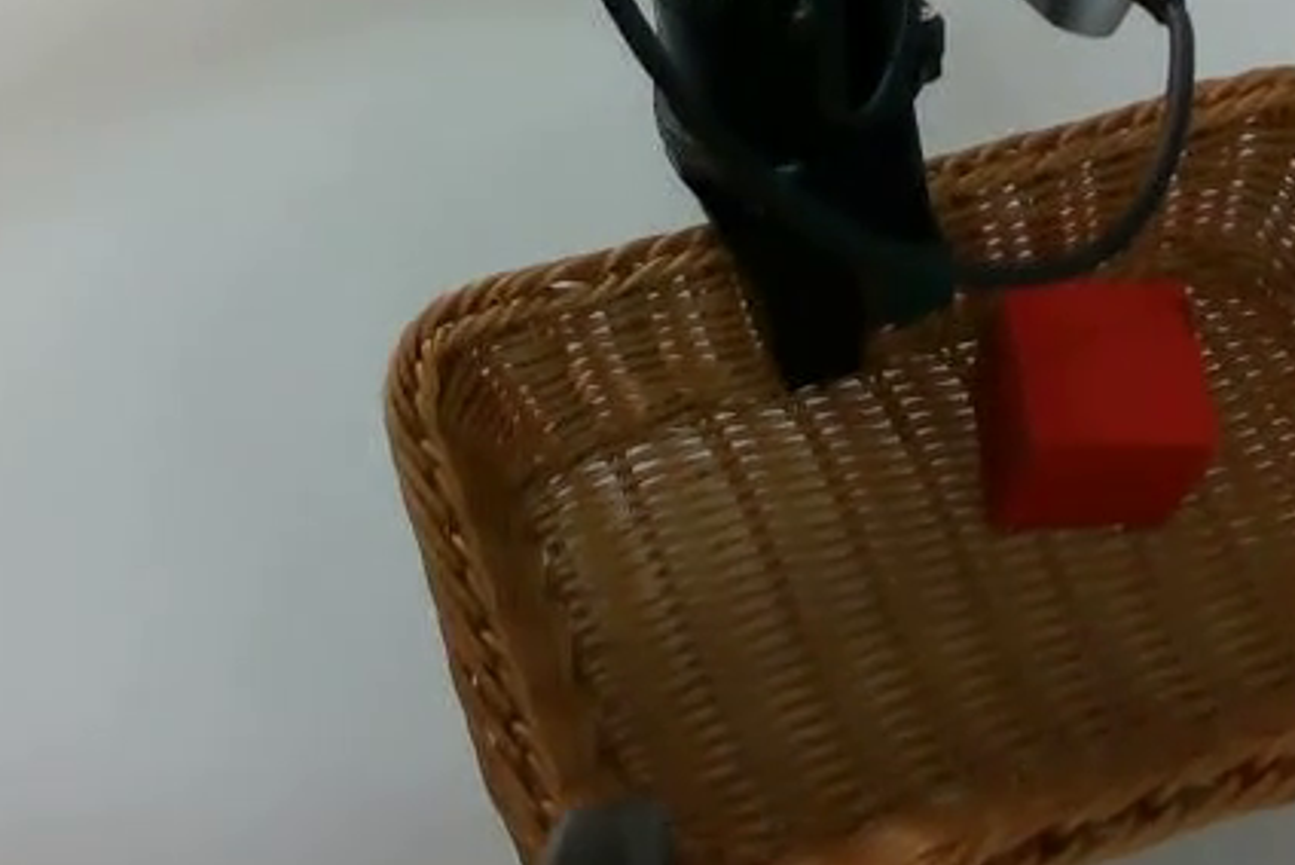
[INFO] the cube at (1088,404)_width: 6.1 cm.
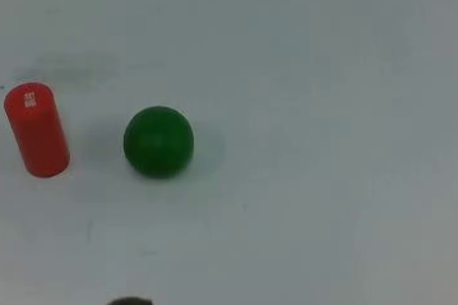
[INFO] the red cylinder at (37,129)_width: 2.9 cm.
